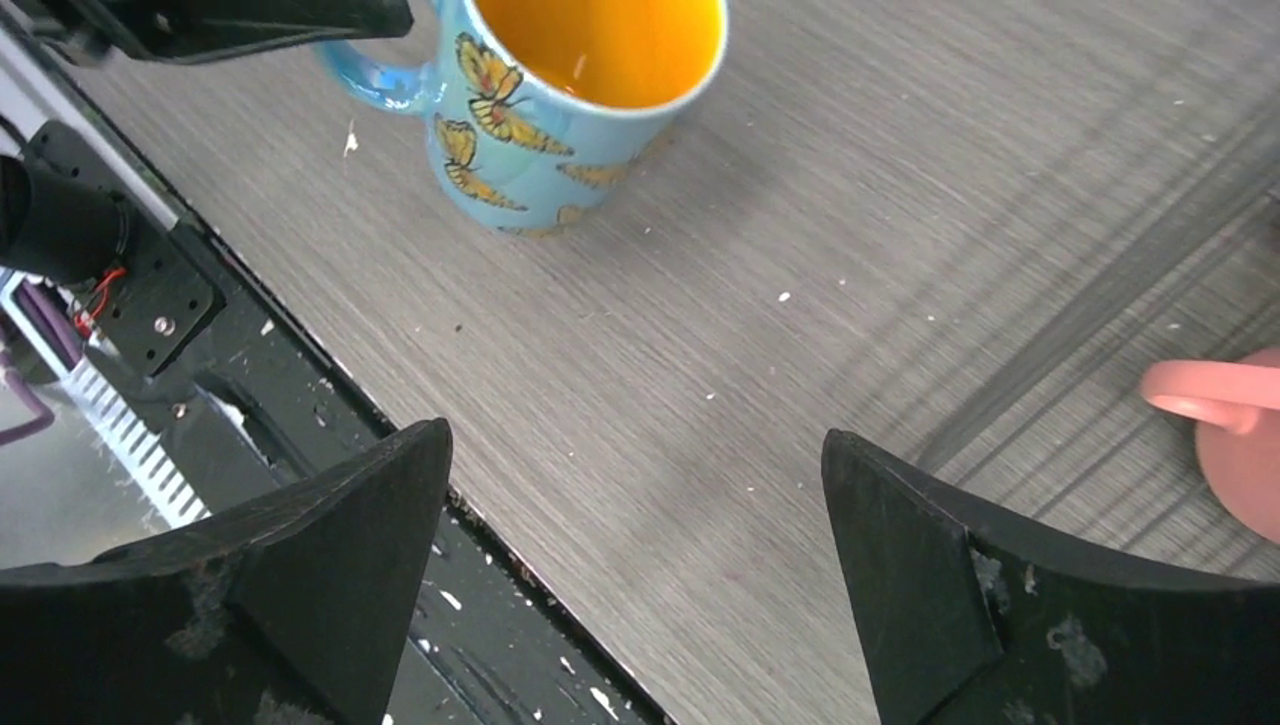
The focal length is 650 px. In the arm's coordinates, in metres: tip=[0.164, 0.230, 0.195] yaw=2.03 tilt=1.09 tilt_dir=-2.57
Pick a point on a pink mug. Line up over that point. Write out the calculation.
Pink mug: pixel (1224, 393)
Spot straight below the gripper: (716, 467)
Offset right in the image ≈ 0.177 m
Offset up in the image ≈ 0.020 m
Image right, in the arm's axes = (cos(yaw), sin(yaw)) = (cos(2.03), sin(2.03)) = (-0.443, 0.896)
Image up, in the arm's axes = (-sin(yaw), cos(yaw)) = (-0.896, -0.443)
Move = offset right × image right + offset up × image up = 0.177 × (-0.443, 0.896) + 0.020 × (-0.896, -0.443) = (-0.096, 0.150) m
Target = tip + move = (0.164, 0.230) + (-0.096, 0.150) = (0.068, 0.380) m
Length of the move = √((-0.096)² + 0.150²) = 0.178 m
Already lined up (within 0.02 m)? 0.178 ≥ 0.02, so no
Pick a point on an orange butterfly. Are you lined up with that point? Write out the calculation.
Orange butterfly: pixel (455, 132)
Spot straight below the gripper: (716, 467)
Offset right in the image ≈ -0.073 m
Offset up in the image ≈ 0.109 m
Image right, in the arm's axes = (cos(yaw), sin(yaw)) = (cos(2.03), sin(2.03)) = (-0.443, 0.896)
Image up, in the arm's axes = (-sin(yaw), cos(yaw)) = (-0.896, -0.443)
Move = offset right × image right + offset up × image up = -0.073 × (-0.443, 0.896) + 0.109 × (-0.896, -0.443) = (-0.065, -0.114) m
Target = tip + move = (0.164, 0.230) + (-0.065, -0.114) = (0.099, 0.116) m
Length of the move = √((-0.065)² + (-0.114)²) = 0.131 m
Lined up (within 0.02 m)? 0.131 ≥ 0.02, so no
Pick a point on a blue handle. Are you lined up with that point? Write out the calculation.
Blue handle: pixel (393, 86)
Spot straight below the gripper: (716, 467)
Offset right in the image ≈ -0.100 m
Offset up in the image ≈ 0.132 m
Image right, in the arm's axes = (cos(yaw), sin(yaw)) = (cos(2.03), sin(2.03)) = (-0.443, 0.896)
Image up, in the arm's axes = (-sin(yaw), cos(yaw)) = (-0.896, -0.443)
Move = offset right × image right + offset up × image up = -0.100 × (-0.443, 0.896) + 0.132 × (-0.896, -0.443) = (-0.074, -0.148) m
Target = tip + move = (0.164, 0.230) + (-0.074, -0.148) = (0.090, 0.082) m
Length of the move = √((-0.074)² + (-0.148)²) = 0.165 m
Lined up (within 0.02 m)? 0.165 ≥ 0.02, so no
